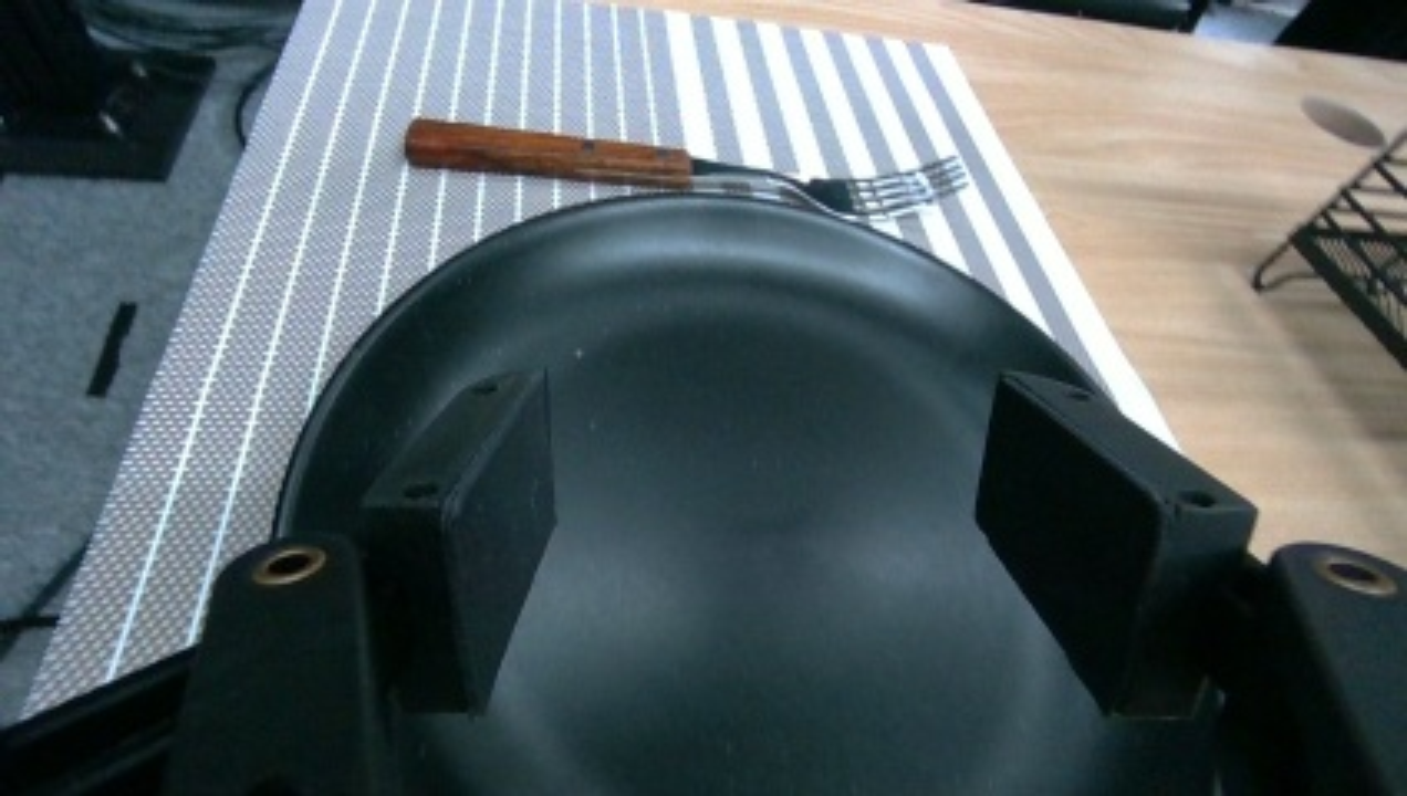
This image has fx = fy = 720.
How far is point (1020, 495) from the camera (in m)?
0.096
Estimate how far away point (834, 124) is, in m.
0.311
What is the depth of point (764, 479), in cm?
19.1
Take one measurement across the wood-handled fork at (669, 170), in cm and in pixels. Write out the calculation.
Actual size ≈ 21.4 cm
Edges: (405, 152), (957, 191)
Apparent size = √((957 − 405)² + (191 − 152)²) = 553 px
